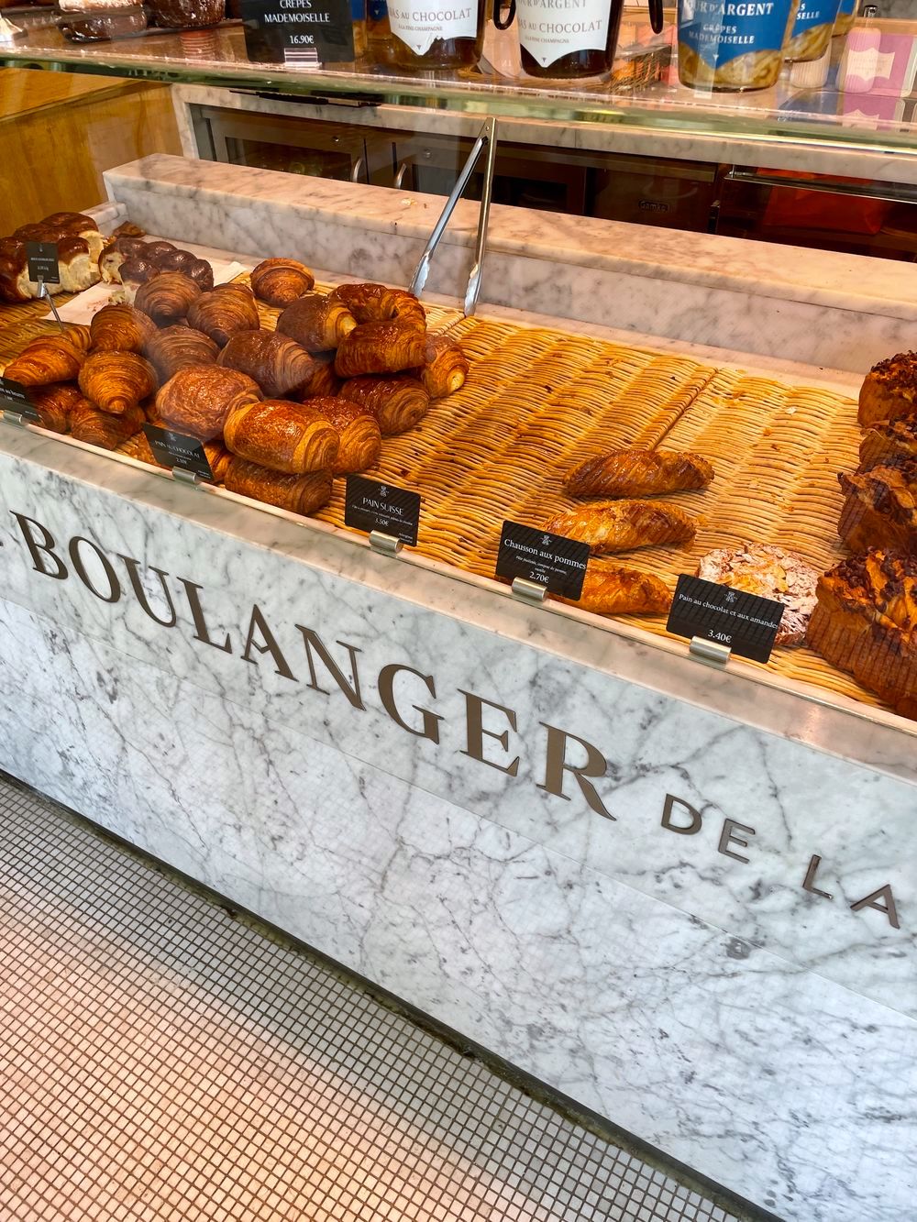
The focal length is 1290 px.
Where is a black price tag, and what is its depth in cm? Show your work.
Pixel: (725, 616)
Endpoints: (673, 600), (776, 633)
Size in pixels = sqrt((776 - 673)^2 + (633 - 600)^2) = 108 px
Physical size: about 8.3 cm
Distance from the camera = focal length * physical size / size in pixels = 1290 * 8.3 / 108 = 99.1 cm
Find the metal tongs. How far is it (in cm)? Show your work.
Pixel: (482, 219)
Endpoints: (465, 316), (490, 118)
Size in pixels = sqrt((490 - 465)^2 + (316 - 118)^2) = 200 px
Physical size: about 22.1 cm
Distance from the camera = focal length * physical size / size in pixels = 1290 * 22.1 / 200 = 142.5 cm
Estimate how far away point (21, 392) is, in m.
1.301
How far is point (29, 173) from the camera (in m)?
1.610
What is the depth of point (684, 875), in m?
1.100
